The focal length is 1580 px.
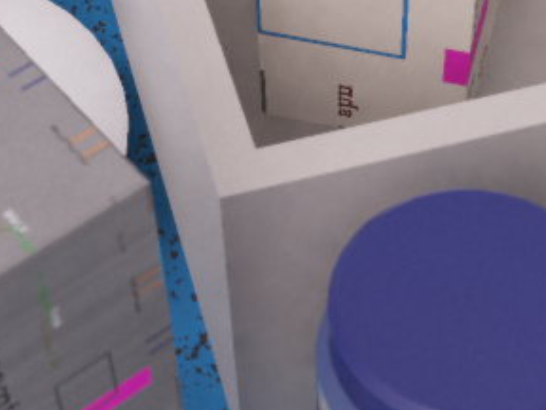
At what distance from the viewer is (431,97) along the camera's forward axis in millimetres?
490

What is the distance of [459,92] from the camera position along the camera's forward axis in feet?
1.59

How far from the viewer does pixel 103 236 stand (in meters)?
0.27

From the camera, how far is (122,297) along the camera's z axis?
0.28 metres
